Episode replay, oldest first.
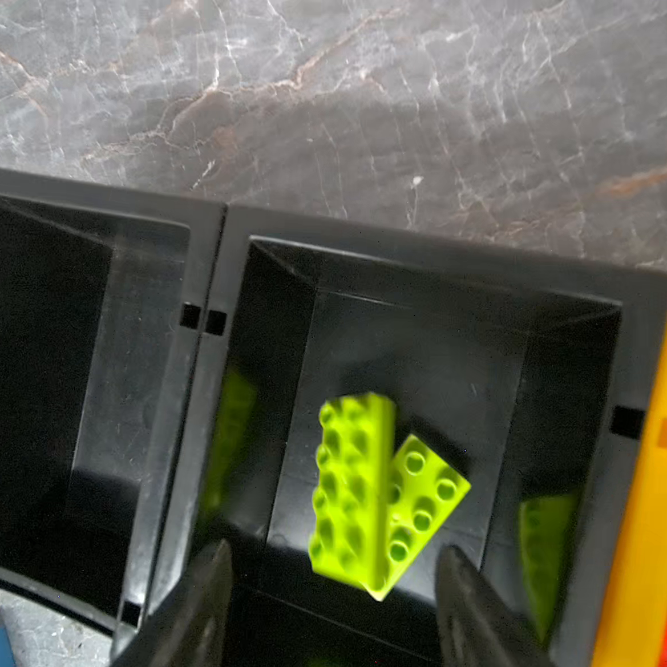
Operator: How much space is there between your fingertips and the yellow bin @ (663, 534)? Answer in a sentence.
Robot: I'd put it at 7.8 centimeters.
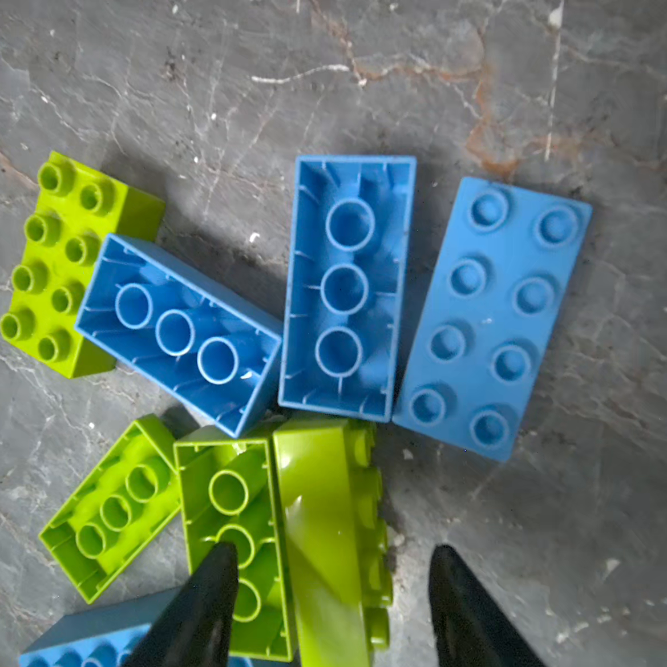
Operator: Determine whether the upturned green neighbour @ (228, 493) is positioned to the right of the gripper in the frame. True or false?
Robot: False.
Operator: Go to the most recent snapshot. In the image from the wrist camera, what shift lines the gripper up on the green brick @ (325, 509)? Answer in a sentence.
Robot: Move 0.1 centimeters left and 0.6 centimeters up to align with the green brick @ (325, 509).
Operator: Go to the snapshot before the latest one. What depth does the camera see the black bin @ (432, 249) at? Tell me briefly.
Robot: 10.2 centimeters or so.
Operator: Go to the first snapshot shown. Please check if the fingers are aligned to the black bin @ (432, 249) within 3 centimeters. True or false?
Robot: False.
